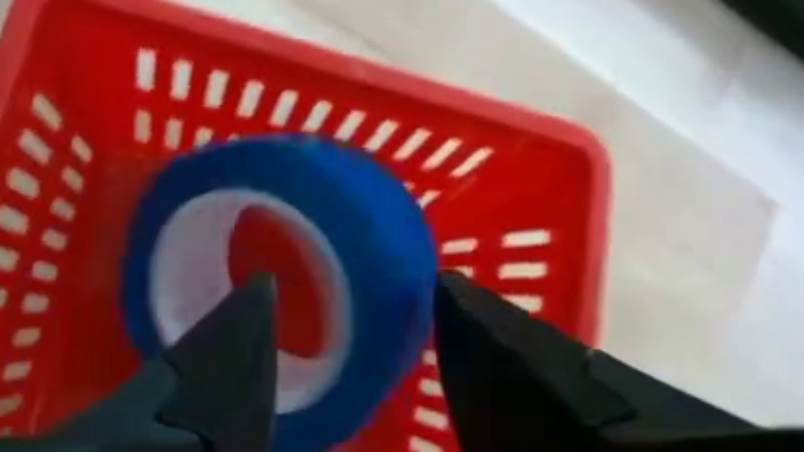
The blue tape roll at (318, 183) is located 1 in from the end effector's fingertips.
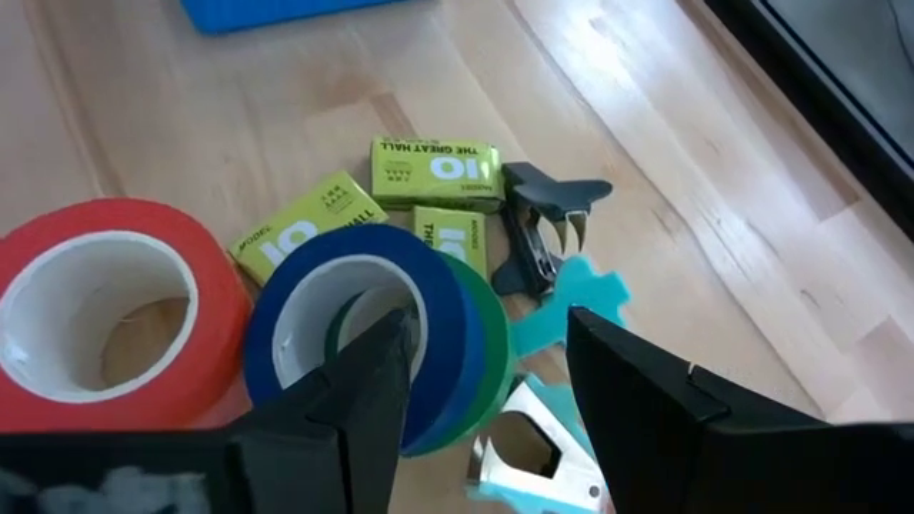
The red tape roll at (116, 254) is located 4 in from the end effector's fingertips.
